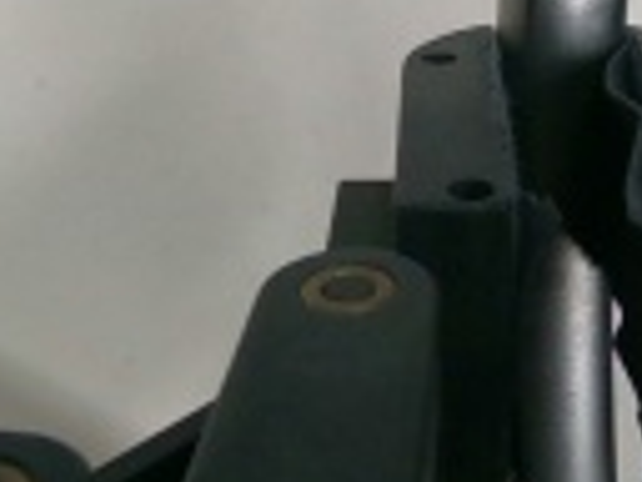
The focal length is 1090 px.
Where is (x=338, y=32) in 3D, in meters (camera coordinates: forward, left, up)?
(0.139, -0.003, 0.027)

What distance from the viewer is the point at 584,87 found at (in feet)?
0.322

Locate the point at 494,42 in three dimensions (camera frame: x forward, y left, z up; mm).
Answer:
(103, -17, 19)

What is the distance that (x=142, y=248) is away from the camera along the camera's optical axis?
13.6cm

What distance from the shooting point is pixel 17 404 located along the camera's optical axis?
5.24 inches

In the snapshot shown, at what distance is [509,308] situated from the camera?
0.267 ft

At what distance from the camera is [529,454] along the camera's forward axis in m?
0.095

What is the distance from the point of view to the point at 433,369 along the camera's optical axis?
69mm

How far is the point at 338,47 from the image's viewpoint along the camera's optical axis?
139 millimetres

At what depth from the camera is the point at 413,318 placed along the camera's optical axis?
0.240ft

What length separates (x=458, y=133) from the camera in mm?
90

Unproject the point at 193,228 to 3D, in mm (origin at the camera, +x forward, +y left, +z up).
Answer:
(137, 15, 2)
